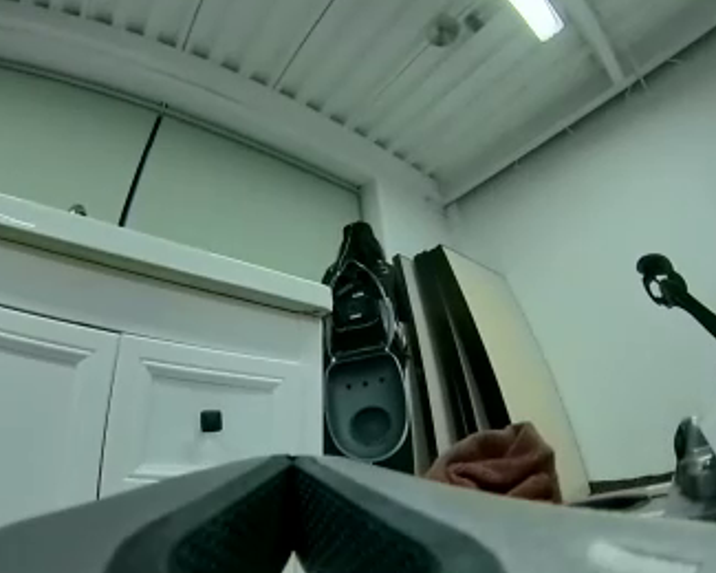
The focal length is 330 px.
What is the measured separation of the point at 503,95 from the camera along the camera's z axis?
7.952 ft

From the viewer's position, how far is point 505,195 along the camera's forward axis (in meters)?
2.959

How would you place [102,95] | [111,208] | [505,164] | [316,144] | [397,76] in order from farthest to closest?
[505,164], [316,144], [397,76], [102,95], [111,208]

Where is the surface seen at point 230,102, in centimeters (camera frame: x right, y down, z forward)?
(-85.9, -132.9, 205.3)

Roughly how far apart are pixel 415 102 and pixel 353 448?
8.102ft

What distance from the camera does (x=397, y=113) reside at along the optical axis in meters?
2.568

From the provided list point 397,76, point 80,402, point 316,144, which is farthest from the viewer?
point 316,144

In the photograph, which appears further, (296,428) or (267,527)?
(296,428)

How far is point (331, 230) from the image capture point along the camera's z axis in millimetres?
2583

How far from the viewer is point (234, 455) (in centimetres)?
42.8

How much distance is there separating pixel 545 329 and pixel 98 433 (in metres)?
2.782

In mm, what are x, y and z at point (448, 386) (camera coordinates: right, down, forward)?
(556, 599, 1984)

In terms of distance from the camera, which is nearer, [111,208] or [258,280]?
[258,280]

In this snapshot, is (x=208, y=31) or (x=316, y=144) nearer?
(x=208, y=31)

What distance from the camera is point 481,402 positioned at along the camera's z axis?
1852 millimetres

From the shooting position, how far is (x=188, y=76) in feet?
6.107

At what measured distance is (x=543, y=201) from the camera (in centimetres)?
269.8

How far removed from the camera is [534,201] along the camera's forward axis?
2.754m

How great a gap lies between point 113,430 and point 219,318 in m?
0.230

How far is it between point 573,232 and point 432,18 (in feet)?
6.024

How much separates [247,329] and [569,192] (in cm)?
290.9

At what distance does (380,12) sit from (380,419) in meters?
2.324

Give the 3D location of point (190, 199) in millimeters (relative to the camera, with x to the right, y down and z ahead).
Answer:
(-1032, -560, 1858)
